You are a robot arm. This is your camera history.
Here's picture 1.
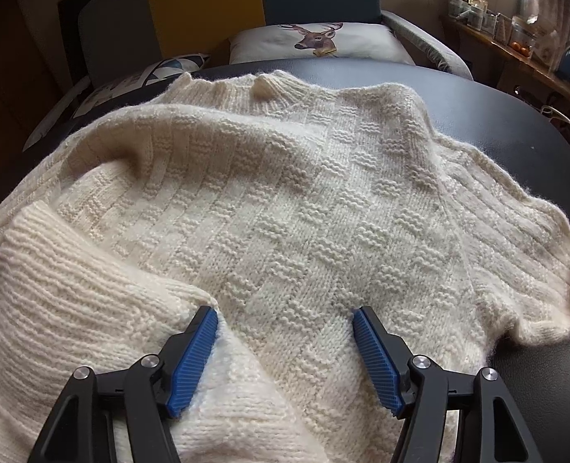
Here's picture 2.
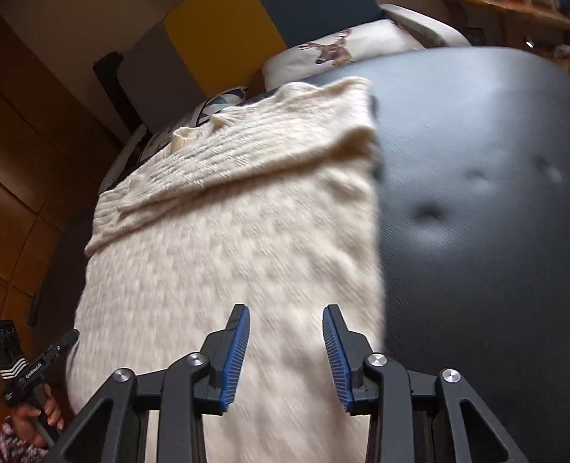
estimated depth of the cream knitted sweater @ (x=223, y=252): 0.209 m
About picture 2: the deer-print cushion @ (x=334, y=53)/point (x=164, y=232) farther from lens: the deer-print cushion @ (x=334, y=53)
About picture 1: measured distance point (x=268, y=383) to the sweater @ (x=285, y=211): 0.084 m
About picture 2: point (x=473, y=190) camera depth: 0.152 m
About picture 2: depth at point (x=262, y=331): 0.156 m
